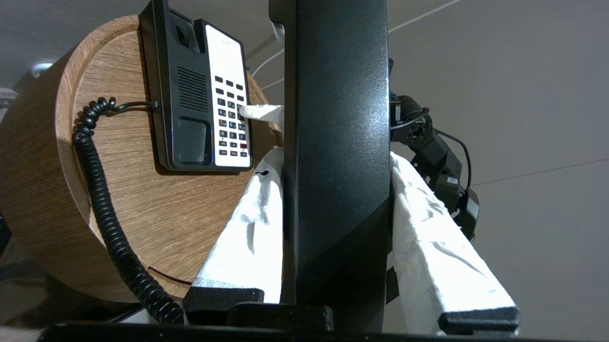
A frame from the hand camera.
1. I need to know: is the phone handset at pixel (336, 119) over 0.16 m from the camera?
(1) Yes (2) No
2
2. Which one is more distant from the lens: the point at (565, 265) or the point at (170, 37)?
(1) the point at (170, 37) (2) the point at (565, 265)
2
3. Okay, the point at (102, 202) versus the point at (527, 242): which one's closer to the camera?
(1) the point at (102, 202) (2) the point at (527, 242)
1
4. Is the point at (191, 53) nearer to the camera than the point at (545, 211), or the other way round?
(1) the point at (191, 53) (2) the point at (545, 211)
1
